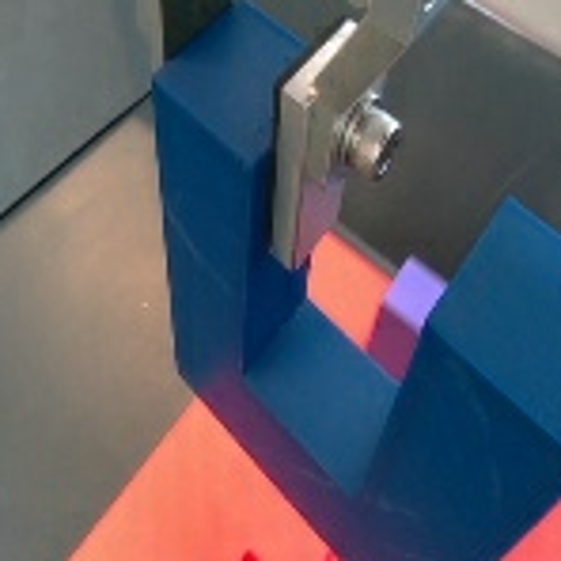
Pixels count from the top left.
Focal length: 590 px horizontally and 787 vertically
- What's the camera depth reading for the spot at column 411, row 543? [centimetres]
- 15.2 cm.
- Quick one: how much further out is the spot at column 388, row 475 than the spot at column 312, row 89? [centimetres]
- 2.8 cm.
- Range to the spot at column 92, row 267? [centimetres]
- 43.3 cm.
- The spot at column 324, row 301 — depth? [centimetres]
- 37.9 cm.
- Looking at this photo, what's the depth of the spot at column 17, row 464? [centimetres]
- 35.0 cm.
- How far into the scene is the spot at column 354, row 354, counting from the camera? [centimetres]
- 18.4 cm.
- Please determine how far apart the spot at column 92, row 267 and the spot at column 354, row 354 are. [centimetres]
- 29.9 cm.
